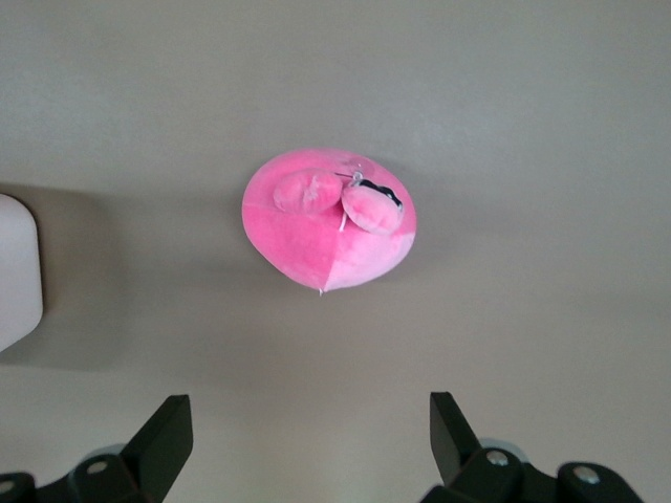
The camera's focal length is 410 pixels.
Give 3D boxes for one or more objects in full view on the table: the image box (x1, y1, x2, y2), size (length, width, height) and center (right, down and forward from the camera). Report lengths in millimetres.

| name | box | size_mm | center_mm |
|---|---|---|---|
| pink plush toy | [242, 149, 416, 292] | [172, 132, 192] | [-8, -36, 419] |

